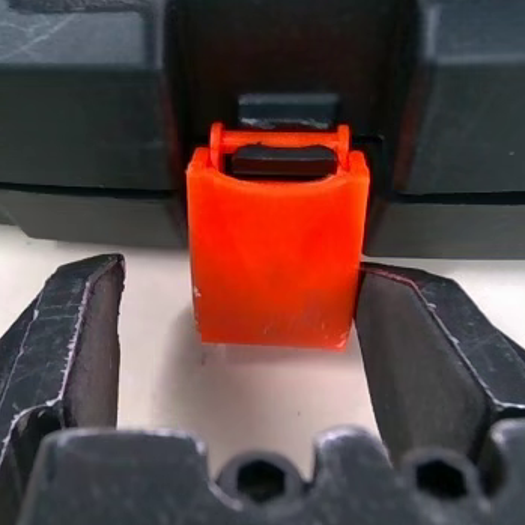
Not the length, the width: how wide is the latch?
28mm.

